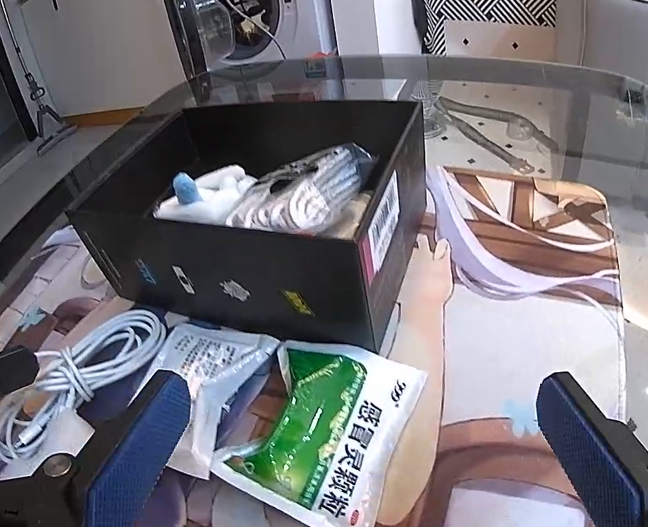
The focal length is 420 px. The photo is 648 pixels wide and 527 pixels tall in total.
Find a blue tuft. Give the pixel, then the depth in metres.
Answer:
(184,188), 0.195 metres

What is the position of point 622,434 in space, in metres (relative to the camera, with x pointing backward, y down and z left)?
(-0.070, 0.038, -0.064)

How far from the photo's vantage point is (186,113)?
0.278m

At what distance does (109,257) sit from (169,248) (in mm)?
64

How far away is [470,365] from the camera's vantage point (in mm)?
179

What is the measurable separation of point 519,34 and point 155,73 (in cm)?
145.6

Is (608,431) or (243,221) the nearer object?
(608,431)

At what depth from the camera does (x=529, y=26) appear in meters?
1.237

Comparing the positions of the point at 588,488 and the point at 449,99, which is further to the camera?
the point at 449,99

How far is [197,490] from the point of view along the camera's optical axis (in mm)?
160

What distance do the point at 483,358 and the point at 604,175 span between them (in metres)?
0.203

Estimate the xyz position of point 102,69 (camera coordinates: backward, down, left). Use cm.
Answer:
(-163.3, -89.3, 106.3)

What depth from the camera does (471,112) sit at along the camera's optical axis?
41.2 centimetres

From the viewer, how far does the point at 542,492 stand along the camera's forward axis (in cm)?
13.0

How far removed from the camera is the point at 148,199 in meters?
0.264

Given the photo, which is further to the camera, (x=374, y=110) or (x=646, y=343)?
(x=374, y=110)

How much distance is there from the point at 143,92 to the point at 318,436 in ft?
6.229

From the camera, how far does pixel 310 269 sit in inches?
6.31
